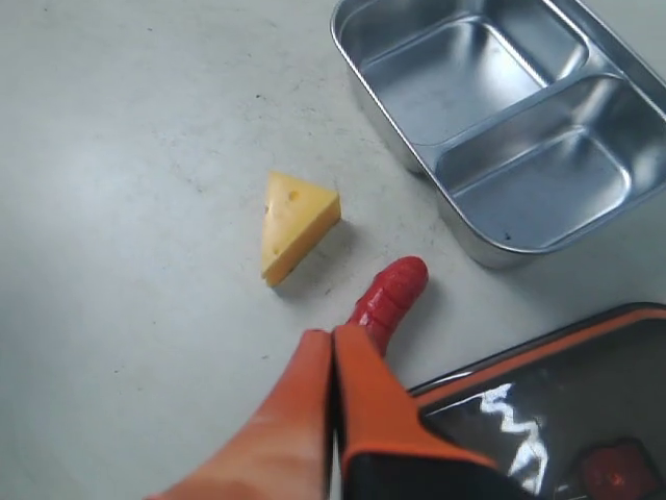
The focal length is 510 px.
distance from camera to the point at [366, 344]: 0.105 m
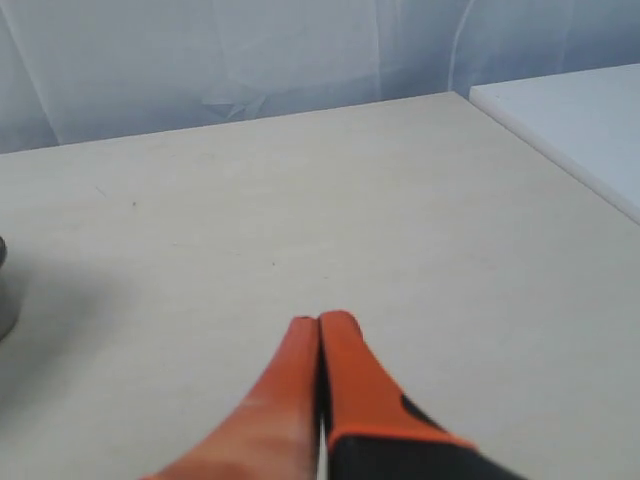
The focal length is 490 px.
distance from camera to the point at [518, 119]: 0.621 m
